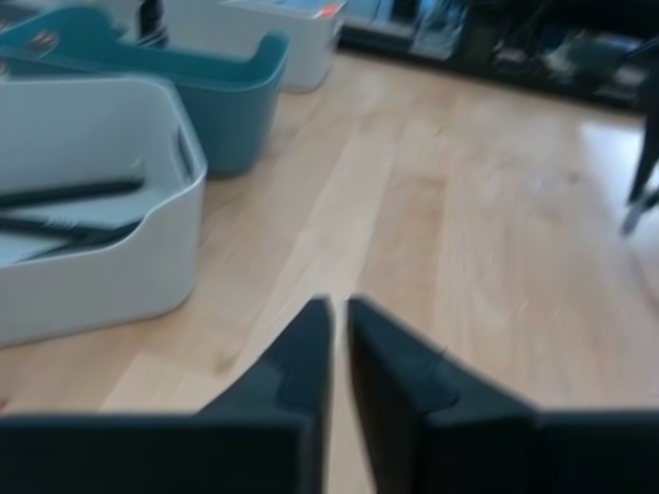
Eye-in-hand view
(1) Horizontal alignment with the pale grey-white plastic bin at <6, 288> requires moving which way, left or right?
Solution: left
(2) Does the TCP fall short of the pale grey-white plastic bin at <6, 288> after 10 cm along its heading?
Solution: no
